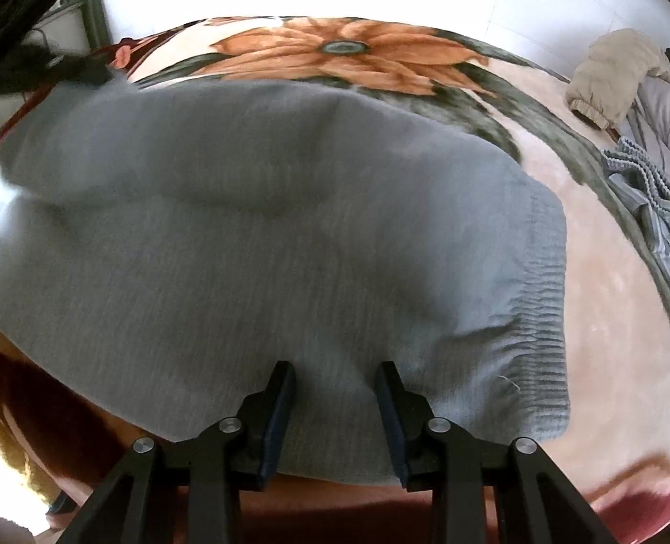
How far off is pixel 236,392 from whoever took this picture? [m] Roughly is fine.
0.11 m

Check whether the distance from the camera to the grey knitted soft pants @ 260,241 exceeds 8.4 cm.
yes

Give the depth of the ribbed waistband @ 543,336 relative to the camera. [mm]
97 mm

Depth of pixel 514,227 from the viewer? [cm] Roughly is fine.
11 cm

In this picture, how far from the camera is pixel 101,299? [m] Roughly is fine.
0.12 m

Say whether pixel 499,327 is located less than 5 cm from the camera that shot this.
no

